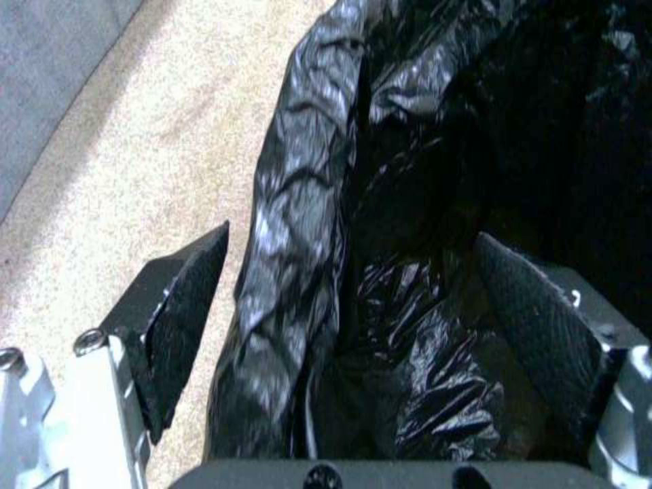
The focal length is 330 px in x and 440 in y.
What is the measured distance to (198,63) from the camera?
1.470 ft

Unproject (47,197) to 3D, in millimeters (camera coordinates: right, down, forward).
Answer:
(-319, -39, 378)

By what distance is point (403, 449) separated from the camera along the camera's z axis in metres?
0.319

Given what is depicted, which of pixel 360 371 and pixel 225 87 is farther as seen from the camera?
pixel 225 87

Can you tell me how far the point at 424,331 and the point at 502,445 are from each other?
106 millimetres

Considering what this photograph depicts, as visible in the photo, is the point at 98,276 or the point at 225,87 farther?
the point at 225,87

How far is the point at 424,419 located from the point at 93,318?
0.352m

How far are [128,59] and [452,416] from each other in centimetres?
50.9

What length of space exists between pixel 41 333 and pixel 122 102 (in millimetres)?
222

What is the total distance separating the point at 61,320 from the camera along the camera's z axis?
1.136ft

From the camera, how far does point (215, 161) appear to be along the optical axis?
16.11 inches

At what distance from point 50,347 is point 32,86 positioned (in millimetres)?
208

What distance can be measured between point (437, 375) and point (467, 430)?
0.047 metres

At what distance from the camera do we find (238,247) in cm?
37.9

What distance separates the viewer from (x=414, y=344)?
0.343m

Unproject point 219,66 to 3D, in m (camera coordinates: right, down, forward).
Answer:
(-0.144, -0.179, 0.449)

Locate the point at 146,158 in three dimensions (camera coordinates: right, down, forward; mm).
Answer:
(-218, -78, 403)

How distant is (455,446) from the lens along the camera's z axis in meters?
0.321

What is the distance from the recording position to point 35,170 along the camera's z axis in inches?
15.13

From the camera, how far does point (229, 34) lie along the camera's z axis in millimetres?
466
